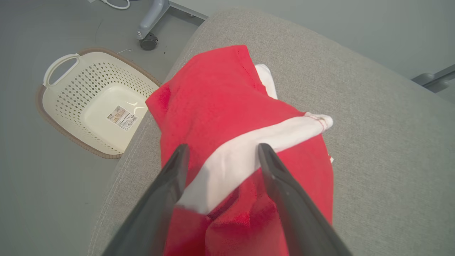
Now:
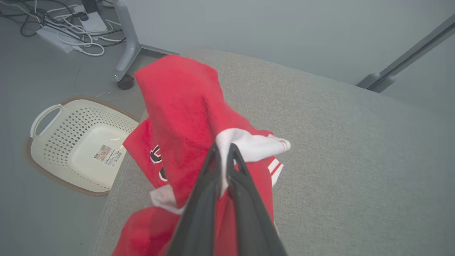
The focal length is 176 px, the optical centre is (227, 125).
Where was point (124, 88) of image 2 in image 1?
[146, 48]
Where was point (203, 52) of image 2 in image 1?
[246, 11]
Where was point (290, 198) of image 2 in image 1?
[334, 199]
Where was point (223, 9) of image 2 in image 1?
out of view
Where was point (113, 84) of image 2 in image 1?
[136, 43]
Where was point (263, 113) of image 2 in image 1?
[313, 94]
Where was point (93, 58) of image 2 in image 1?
[117, 11]
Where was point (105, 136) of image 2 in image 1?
[121, 96]
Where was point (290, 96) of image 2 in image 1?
[345, 79]
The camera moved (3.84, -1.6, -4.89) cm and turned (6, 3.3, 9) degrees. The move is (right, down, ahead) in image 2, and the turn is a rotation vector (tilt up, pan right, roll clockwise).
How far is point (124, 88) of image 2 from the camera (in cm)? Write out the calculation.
In image 1: (146, 48)
Lens distortion: small
Corrected for the turn = (146, 48) rotated by (-6, -3.3, -9) degrees = (127, 81)
Disparity in y = 81 - 88 = -7 px, too small to triangulate
Depth ≈ 67.4 cm
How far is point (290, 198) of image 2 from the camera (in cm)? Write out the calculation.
In image 1: (334, 199)
Lens distortion: small
Corrected for the turn = (334, 199) rotated by (-6, -3.3, -9) degrees = (337, 201)
Disparity in x = 337 - 290 = 47 px
Pixels from centre = 337 - 227 = 110 px
Depth = (focal length * move right - pixels from centre * move ahead) / disparity = (176 * 3.84 - 110 * (-4.89)) / 47 = (675.84 - (-537.9)) / 47 = 1213.74 / 47 = 25.8 cm
